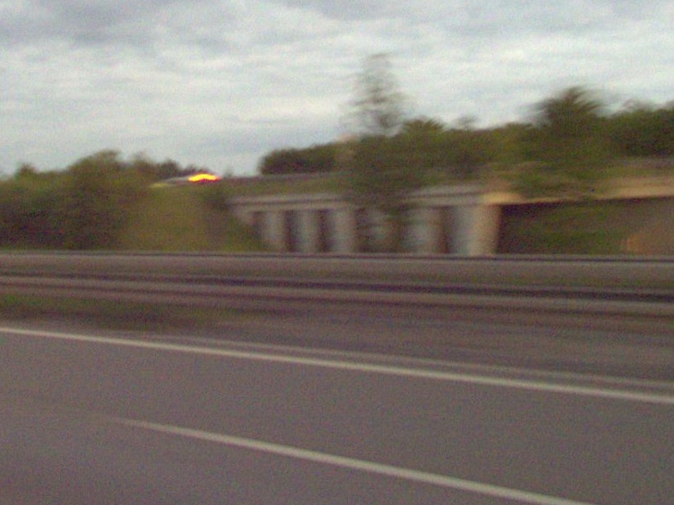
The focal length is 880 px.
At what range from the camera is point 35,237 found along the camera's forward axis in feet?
209

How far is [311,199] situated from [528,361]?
52.1 meters

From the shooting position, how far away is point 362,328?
14.2 meters

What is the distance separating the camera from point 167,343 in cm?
1240

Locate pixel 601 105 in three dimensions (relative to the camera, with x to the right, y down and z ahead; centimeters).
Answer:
(1025, -571, 3697)

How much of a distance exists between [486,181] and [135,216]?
25.3 meters

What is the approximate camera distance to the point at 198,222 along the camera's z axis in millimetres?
66529

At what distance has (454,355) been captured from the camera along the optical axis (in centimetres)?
1118

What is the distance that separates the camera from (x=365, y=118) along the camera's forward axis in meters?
42.8

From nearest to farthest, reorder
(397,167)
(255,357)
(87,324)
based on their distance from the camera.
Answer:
(255,357)
(87,324)
(397,167)

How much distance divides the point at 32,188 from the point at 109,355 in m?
63.3

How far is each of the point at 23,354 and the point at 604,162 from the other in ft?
99.5

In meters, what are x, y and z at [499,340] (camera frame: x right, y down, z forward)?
(2.20, 1.19, 12.85)

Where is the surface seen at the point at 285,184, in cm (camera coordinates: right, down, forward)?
(-434, -541, 7161)

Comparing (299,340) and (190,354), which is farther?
(299,340)

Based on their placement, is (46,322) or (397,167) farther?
(397,167)

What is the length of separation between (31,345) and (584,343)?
7632 mm

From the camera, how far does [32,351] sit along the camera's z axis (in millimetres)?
11468

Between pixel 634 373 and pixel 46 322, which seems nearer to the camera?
pixel 634 373

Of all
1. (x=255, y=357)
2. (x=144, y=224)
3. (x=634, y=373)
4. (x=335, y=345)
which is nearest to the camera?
(x=634, y=373)

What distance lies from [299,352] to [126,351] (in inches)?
90.8

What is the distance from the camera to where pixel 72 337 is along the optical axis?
1315cm

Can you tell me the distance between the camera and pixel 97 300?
14.4m
